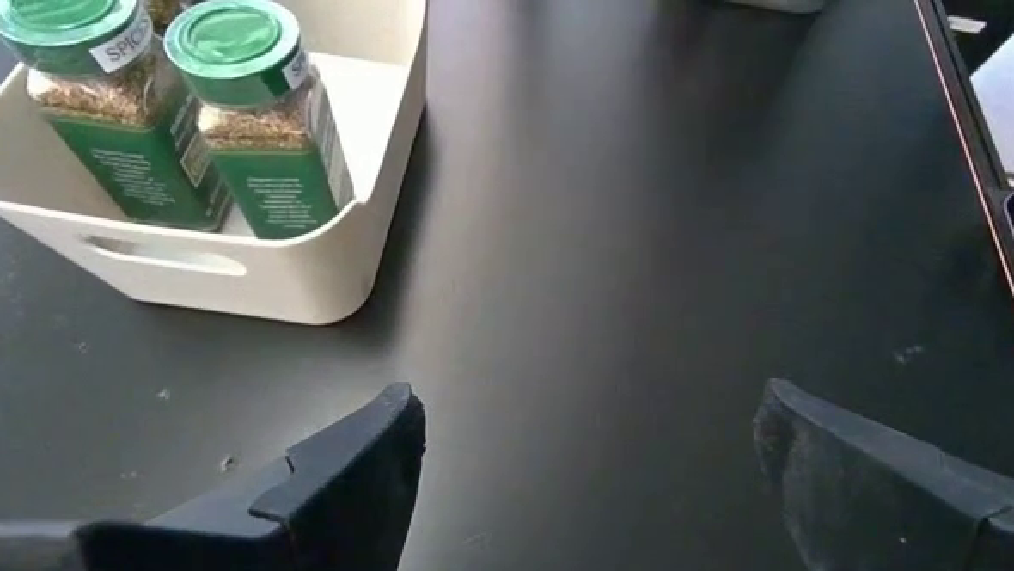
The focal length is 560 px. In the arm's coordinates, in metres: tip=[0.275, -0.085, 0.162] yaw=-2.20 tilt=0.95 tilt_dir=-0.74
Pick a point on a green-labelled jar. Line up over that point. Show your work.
Green-labelled jar: pixel (267, 128)
Where the gripper would land: (510, 558)
Offset right in the image ≈ -0.107 m
Offset up in the image ≈ 0.128 m
Image right, in the arm's axes = (cos(yaw), sin(yaw)) = (cos(-2.20), sin(-2.20)) = (-0.589, -0.808)
Image up, in the arm's axes = (-sin(yaw), cos(yaw)) = (0.808, -0.589)
Move = offset right × image right + offset up × image up = -0.107 × (-0.589, -0.808) + 0.128 × (0.808, -0.589) = (0.166, 0.011) m
Goal = tip + move = (0.275, -0.085) + (0.166, 0.011) = (0.441, -0.074) m
Distance to move = √(0.166² + 0.011²) = 0.166 m
Lined up to begin with (within 0.02 m)? 0.166 ≥ 0.02, so no
